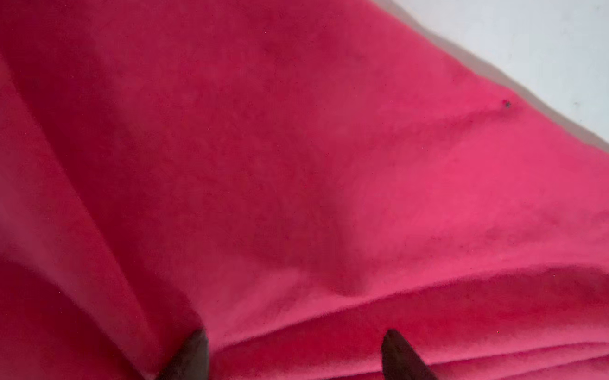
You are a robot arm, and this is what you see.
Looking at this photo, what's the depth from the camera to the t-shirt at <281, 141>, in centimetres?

9.0 cm.

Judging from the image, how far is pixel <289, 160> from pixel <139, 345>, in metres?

0.066 m.

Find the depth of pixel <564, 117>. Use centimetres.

12.6 cm.

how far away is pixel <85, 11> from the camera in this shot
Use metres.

0.068 m.

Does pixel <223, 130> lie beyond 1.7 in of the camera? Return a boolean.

True

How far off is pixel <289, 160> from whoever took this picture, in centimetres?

9.2 cm.

